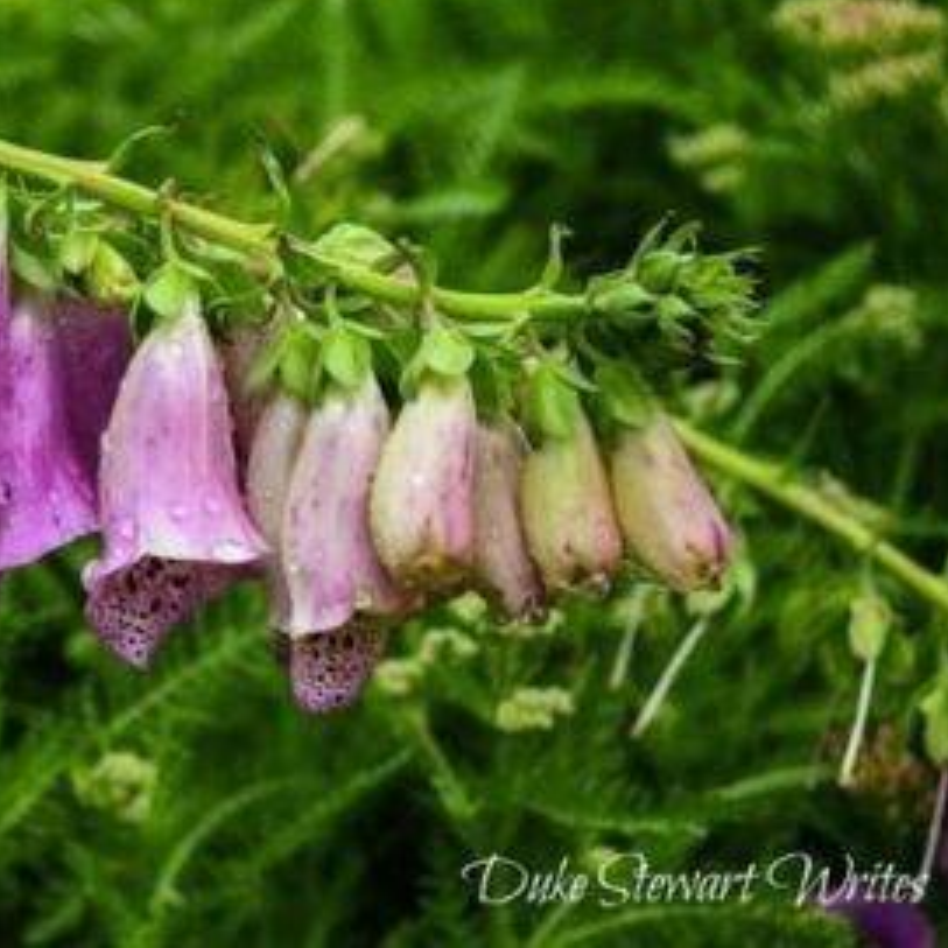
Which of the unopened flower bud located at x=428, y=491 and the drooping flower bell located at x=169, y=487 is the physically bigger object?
drooping flower bell
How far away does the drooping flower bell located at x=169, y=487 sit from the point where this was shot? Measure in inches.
20.6
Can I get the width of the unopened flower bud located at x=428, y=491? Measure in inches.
0.5
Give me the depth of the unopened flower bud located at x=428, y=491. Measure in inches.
19.8
